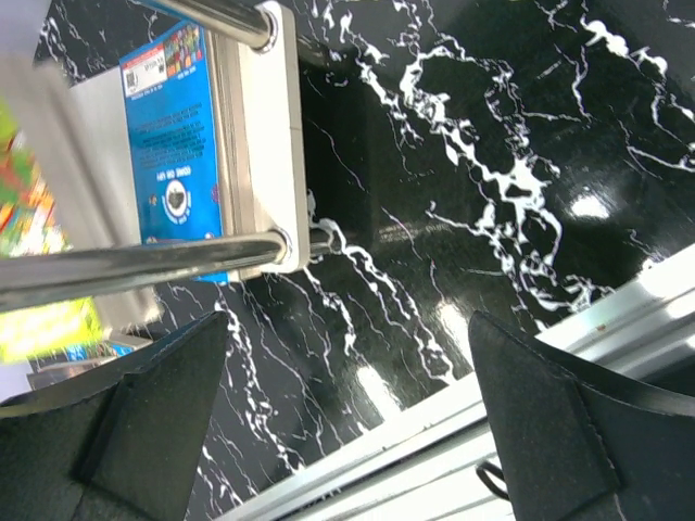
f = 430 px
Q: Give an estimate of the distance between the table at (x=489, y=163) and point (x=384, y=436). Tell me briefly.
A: Somewhere around 0.251m.
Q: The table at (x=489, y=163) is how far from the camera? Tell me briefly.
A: Depth: 0.301m.
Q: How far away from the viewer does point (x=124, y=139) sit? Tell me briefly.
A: The camera is 0.424m from point (x=124, y=139).
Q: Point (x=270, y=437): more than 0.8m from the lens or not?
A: Nope.
